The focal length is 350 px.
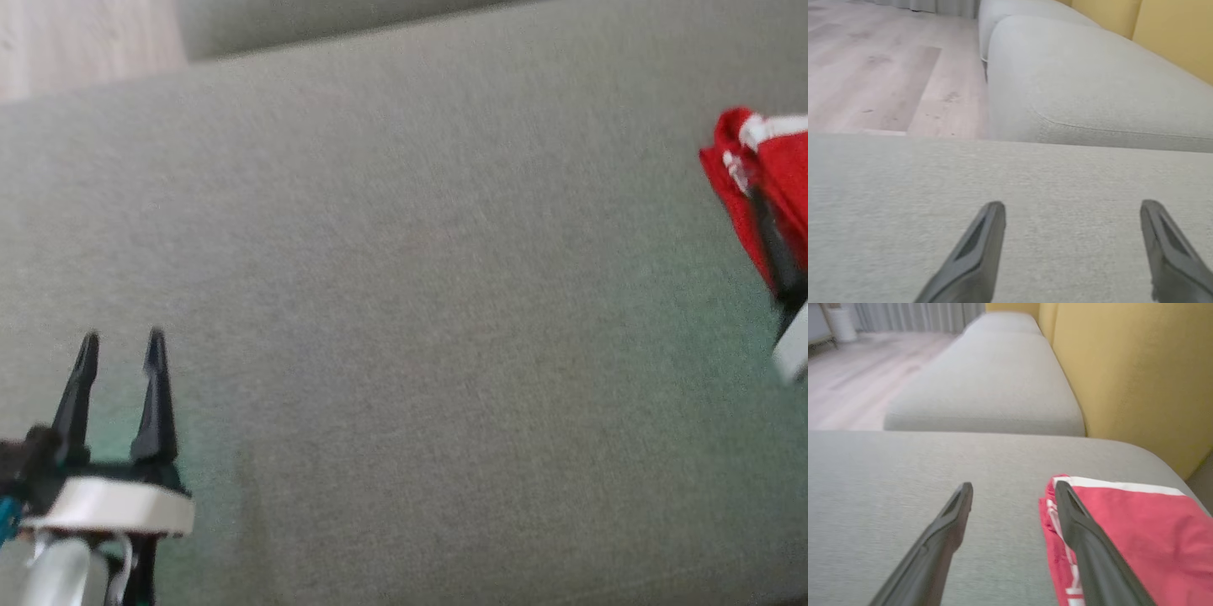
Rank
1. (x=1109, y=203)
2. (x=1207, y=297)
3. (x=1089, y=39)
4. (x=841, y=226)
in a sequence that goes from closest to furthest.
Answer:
(x=1207, y=297) → (x=841, y=226) → (x=1109, y=203) → (x=1089, y=39)

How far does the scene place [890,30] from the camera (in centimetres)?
248.0

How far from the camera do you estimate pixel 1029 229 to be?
8.73 inches

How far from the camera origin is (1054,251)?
0.205m

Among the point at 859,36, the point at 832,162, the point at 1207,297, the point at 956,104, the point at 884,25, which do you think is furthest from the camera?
the point at 884,25

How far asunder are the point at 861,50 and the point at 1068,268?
200.7 centimetres

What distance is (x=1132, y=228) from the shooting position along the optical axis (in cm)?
22.8

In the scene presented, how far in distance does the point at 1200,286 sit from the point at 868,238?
18.7 centimetres

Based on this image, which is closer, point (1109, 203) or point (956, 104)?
point (1109, 203)

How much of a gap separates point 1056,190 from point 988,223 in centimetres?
18.6

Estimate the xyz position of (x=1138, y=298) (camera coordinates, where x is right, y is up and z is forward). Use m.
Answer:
(0.069, -0.081, 0.174)

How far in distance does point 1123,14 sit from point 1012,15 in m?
0.522

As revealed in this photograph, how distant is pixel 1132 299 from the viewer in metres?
0.173

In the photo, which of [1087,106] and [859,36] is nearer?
[1087,106]

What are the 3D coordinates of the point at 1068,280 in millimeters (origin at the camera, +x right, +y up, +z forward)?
(32, -71, 184)

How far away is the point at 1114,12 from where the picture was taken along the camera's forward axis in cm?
172.5

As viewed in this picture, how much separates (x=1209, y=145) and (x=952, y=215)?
0.511 m

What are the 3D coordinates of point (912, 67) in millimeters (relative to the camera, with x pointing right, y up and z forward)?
(-461, 401, 1813)

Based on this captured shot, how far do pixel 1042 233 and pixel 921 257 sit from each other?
73 mm

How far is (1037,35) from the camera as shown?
102.8 centimetres

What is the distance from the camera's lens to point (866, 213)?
0.752ft

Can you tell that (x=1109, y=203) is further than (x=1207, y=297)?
Yes

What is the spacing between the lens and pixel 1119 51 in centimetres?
94.8
